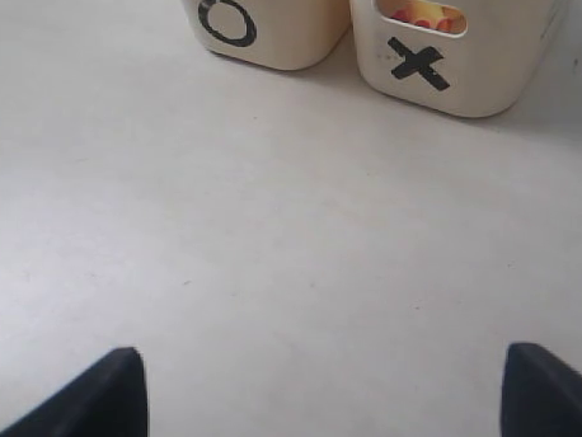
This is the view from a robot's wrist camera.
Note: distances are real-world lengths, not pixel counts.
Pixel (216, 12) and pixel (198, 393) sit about 34.5 centimeters from each other.
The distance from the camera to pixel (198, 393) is 43.5 centimeters.
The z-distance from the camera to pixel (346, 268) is 47.6 centimeters.
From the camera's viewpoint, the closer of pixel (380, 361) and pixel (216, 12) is pixel (380, 361).
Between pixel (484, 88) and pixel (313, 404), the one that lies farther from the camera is pixel (484, 88).
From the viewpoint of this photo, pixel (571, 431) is 8.9 centimeters away.
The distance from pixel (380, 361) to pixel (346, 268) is 7.9 centimeters.
